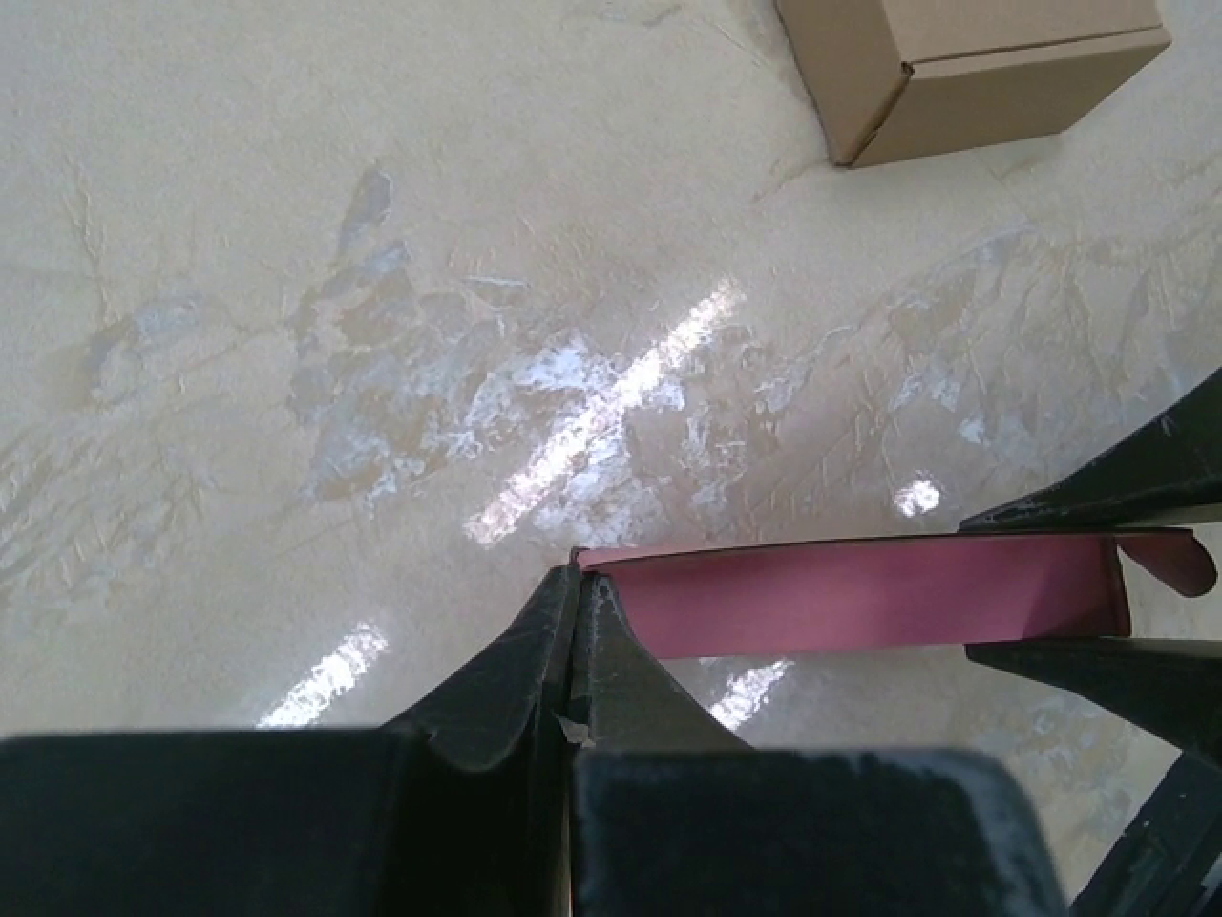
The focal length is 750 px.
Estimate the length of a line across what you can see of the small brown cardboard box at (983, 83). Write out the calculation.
Real size ≈ 10.6 cm
Edge pixels: (806, 83), (1121, 83)
Size in pixels = 1121 − 806 = 315 px
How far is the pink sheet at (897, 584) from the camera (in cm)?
17.1
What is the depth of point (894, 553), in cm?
16.8
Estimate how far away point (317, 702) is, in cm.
22.8
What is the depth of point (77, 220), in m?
0.25
